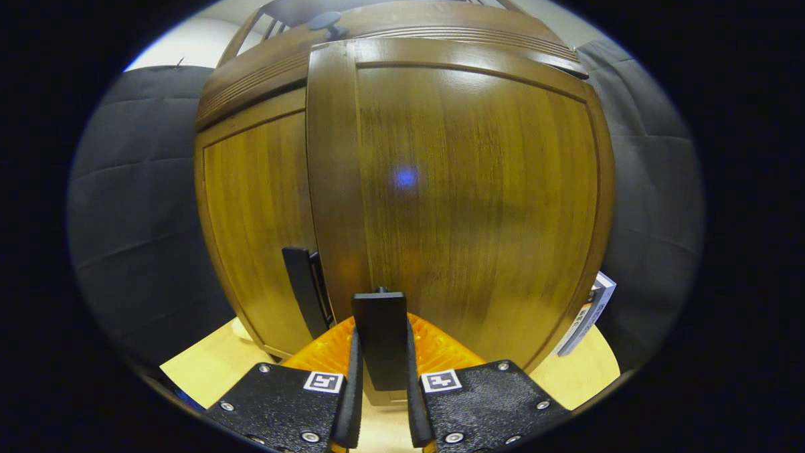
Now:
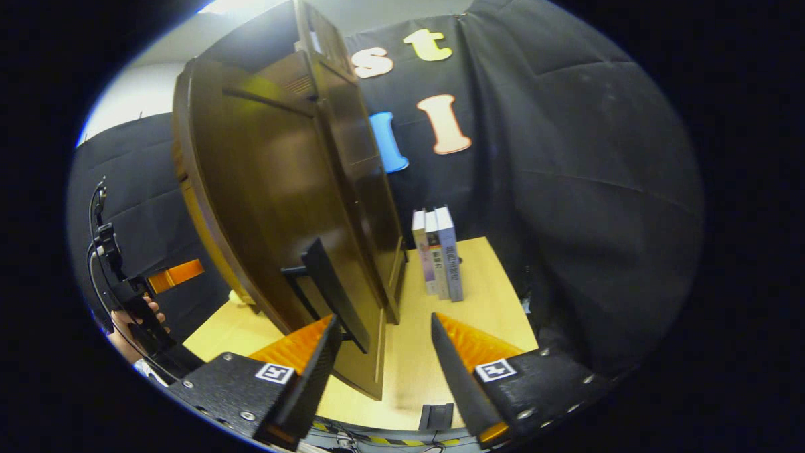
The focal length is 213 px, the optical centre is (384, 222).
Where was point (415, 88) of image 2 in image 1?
hidden
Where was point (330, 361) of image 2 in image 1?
on the gripper
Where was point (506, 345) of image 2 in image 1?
on the gripper
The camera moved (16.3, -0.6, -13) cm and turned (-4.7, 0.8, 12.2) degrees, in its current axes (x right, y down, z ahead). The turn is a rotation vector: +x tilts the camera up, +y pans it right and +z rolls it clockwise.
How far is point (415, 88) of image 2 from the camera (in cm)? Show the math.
Match in image 1: hidden, so can't triangulate
Depth by eye ~ 74.6 cm
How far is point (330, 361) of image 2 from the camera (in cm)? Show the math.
Match in image 1: it moves with the camera, so can't triangulate
Depth by eye ~ 9.8 cm
